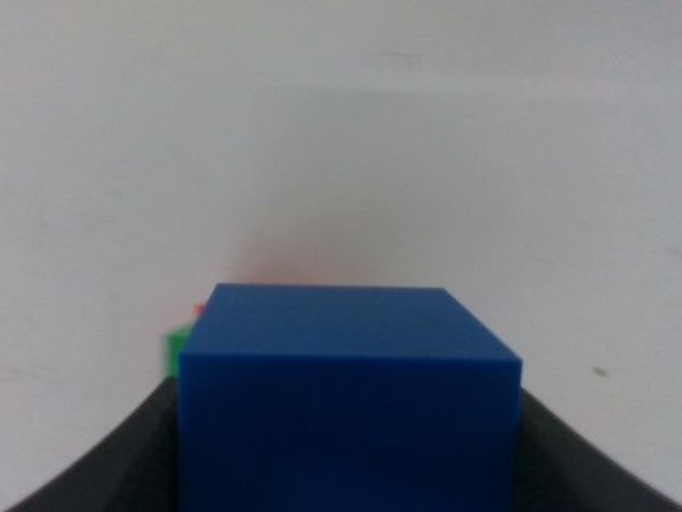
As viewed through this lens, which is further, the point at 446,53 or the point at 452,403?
the point at 446,53

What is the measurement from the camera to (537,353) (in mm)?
288

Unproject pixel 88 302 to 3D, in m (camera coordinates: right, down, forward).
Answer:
(-0.111, 0.020, 0.277)

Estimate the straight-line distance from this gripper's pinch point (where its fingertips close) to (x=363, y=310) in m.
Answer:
0.03

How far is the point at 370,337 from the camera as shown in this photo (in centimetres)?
11.7

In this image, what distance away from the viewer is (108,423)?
278 millimetres

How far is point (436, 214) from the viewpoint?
288mm

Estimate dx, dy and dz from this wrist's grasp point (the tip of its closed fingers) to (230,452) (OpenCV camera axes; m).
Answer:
(-0.017, 0.001, -0.015)

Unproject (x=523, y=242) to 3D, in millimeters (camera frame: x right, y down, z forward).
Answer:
(80, -6, 290)

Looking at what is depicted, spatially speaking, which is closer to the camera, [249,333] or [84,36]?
[249,333]

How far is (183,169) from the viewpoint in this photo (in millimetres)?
279

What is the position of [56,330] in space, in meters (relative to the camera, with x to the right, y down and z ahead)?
(-0.125, 0.033, 0.276)

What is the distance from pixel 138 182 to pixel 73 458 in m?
0.12

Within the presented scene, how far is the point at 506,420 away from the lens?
0.333ft

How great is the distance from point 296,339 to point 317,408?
15 mm

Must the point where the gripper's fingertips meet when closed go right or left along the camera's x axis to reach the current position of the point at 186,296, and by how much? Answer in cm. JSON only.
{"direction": "left", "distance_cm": 6.7}

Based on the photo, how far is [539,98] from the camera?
287mm

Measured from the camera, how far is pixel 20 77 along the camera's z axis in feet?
0.89

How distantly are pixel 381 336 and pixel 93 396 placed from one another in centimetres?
20.4

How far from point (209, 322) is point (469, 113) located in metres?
0.19

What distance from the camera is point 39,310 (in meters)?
0.28

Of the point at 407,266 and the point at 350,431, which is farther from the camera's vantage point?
the point at 407,266

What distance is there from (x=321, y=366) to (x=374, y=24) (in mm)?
214

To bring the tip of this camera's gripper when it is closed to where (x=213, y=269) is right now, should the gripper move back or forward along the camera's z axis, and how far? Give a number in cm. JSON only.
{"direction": "forward", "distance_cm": 16.2}
